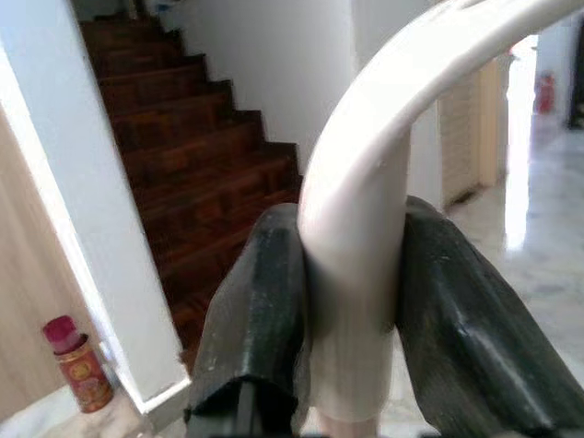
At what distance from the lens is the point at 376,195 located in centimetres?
6.4

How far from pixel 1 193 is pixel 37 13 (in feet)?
1.865

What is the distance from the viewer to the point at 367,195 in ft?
0.207

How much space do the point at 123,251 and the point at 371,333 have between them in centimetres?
93.5

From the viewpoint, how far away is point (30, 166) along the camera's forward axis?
105.1 cm

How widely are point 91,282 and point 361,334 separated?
963 mm

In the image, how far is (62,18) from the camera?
78.6 cm

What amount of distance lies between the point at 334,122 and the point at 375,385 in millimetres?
72

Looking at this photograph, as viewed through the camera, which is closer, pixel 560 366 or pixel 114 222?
pixel 560 366

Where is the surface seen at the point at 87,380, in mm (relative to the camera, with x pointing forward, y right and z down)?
(1129, -619, 487)

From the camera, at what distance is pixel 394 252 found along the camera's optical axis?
6.8 cm

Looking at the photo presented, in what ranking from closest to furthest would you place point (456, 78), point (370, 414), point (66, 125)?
point (456, 78) < point (370, 414) < point (66, 125)

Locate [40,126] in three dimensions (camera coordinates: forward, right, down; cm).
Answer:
(78.0, -53.0, -19.5)

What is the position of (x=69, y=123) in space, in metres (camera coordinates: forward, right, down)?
(0.807, -0.486, -0.210)

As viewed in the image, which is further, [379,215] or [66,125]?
[66,125]

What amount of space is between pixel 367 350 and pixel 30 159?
1.160m

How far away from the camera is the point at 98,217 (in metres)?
0.864

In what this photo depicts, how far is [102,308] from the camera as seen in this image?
0.902 metres

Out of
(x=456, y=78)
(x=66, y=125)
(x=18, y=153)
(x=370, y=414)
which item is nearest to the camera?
(x=456, y=78)

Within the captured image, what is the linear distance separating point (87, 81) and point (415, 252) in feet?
3.100

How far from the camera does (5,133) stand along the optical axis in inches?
41.84

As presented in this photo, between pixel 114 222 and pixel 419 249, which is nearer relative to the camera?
pixel 419 249

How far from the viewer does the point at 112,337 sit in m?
0.963
